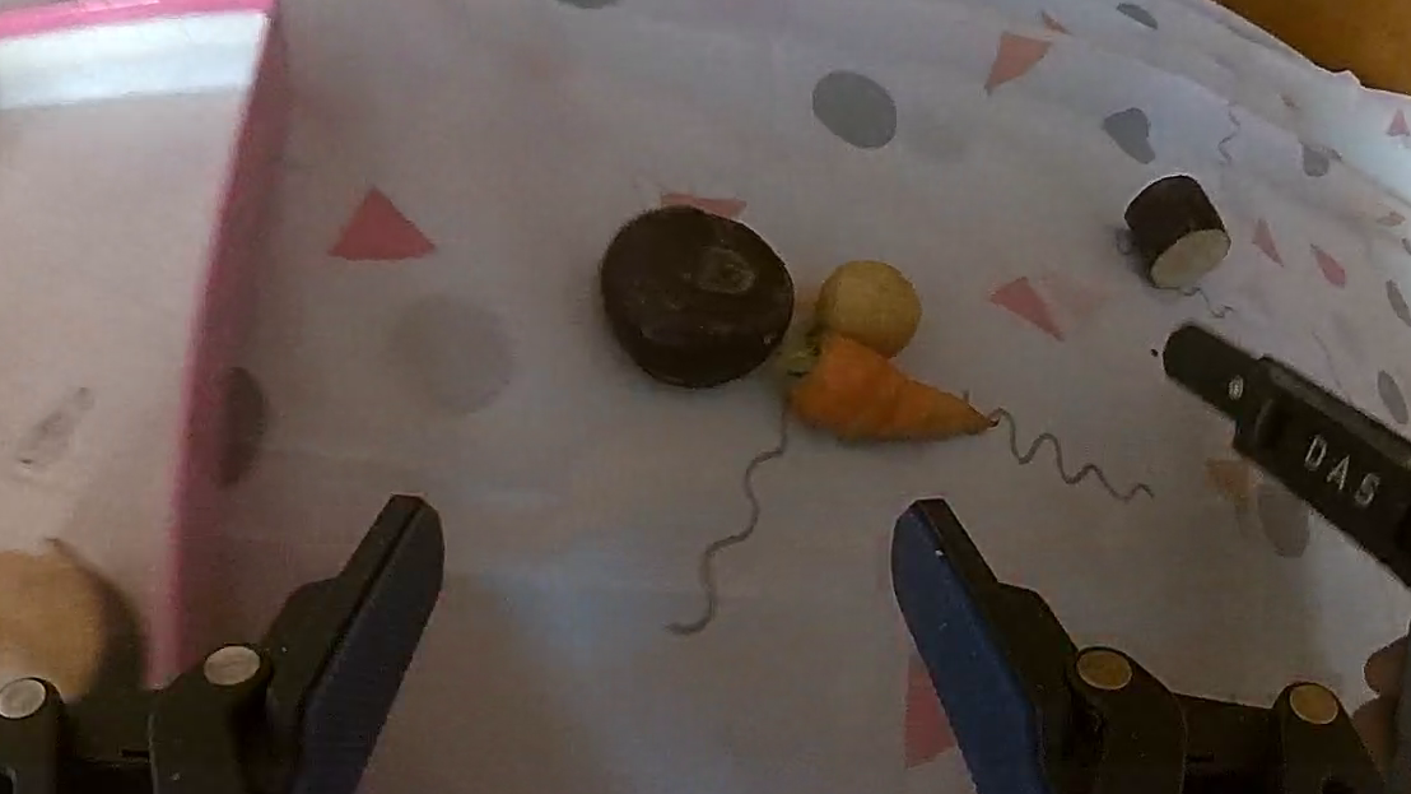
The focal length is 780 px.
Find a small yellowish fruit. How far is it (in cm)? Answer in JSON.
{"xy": [866, 302], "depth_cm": 17.9}
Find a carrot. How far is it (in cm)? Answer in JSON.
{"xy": [852, 395], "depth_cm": 16.6}
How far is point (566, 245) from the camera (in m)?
0.188
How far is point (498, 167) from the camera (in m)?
0.197
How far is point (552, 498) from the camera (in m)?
0.150
